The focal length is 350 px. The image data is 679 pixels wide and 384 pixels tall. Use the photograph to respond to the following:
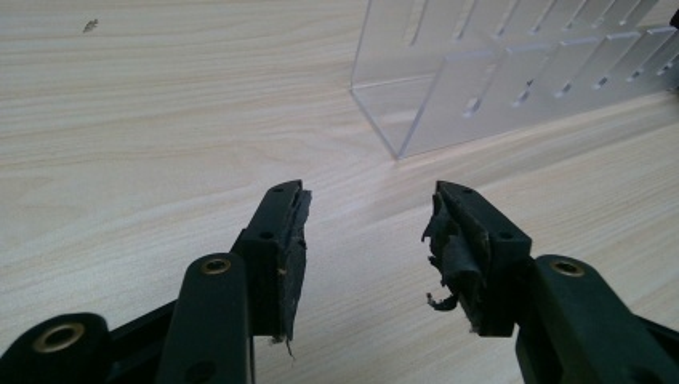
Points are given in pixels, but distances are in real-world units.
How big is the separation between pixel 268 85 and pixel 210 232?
107 millimetres

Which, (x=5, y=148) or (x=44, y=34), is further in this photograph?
(x=44, y=34)

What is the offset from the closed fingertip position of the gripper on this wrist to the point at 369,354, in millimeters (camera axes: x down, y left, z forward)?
(56, -2, 22)

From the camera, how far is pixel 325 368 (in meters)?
0.13

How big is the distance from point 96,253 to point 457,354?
0.501 feet

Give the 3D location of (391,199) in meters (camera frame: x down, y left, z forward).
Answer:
(0.004, -0.027, 0.183)

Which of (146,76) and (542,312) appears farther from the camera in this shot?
(146,76)

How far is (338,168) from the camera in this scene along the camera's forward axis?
0.19 meters

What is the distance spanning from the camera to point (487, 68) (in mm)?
161

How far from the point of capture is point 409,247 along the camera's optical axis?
0.17m

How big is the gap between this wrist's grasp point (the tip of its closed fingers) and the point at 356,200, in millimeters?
65

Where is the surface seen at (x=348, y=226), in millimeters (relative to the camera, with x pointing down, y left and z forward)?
(16, -4, 169)

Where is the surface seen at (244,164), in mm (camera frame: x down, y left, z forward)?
(-15, 49, 180)

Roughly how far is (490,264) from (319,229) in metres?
0.10

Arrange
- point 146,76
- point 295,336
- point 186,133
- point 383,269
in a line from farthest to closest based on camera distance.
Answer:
1. point 146,76
2. point 186,133
3. point 383,269
4. point 295,336

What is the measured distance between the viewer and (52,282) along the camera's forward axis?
131 millimetres

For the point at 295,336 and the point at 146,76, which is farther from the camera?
the point at 146,76

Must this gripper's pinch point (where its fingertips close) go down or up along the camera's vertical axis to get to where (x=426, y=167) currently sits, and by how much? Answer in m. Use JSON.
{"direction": "up", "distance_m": 0.022}

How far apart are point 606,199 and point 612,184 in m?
0.02

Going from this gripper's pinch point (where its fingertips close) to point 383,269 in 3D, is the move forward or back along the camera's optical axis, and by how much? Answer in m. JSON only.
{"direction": "forward", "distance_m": 0.044}

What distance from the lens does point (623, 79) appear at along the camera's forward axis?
0.794 ft

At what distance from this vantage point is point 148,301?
133 millimetres

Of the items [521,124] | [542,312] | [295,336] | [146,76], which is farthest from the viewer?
[521,124]

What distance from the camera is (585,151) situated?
23.6 cm

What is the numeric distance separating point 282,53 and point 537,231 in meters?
0.20

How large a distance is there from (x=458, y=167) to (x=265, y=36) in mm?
164

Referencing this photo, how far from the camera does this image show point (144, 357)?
6.1 centimetres
